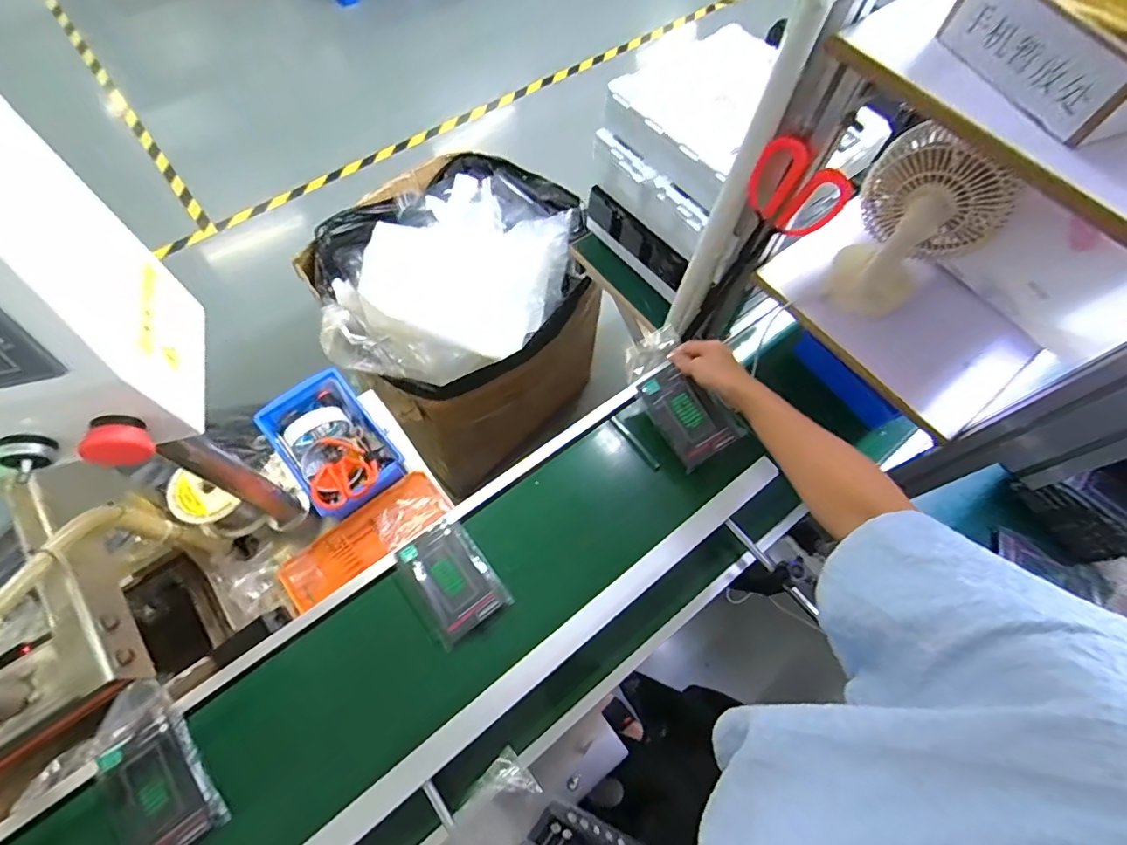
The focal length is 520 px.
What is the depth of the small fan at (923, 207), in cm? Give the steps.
Opposite edges: (965, 143), (850, 312)
Actual span ≈ 24.2 cm
Span in pixels = √((965 - 850)² + (312 - 143)²) = 204 px
Distance = focal length × actual span / span in pixels = 520 × 24.2 / 204 = 61.7 cm
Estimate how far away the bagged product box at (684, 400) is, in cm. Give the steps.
Opposite edges: (637, 343), (718, 453)
Actual span ≈ 18.6 cm
Span in pixels = √((718 - 637)² + (453 - 343)²) = 137 px
Distance = focal length × actual span / span in pixels = 520 × 18.6 / 137 = 70.6 cm
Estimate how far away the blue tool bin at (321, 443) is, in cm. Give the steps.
Opposite edges: (291, 388), (370, 500)
Actual span ≈ 20.8 cm
Span in pixels = √((370 - 291)² + (500 - 388)²) = 137 px
Distance = focal length × actual span / span in pixels = 520 × 20.8 / 137 = 78.9 cm
